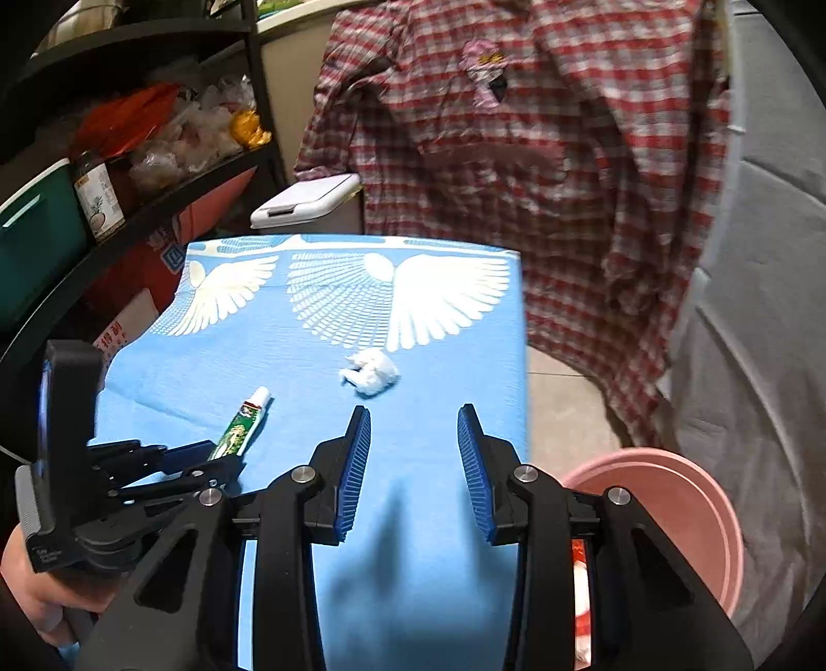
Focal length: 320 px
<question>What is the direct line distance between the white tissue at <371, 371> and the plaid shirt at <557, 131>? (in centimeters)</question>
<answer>46.4 centimeters.</answer>
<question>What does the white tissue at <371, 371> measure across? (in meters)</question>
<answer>0.035 meters.</answer>
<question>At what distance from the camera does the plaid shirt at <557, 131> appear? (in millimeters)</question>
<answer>386 millimeters.</answer>
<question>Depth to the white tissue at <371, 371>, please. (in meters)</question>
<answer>0.234 meters.</answer>
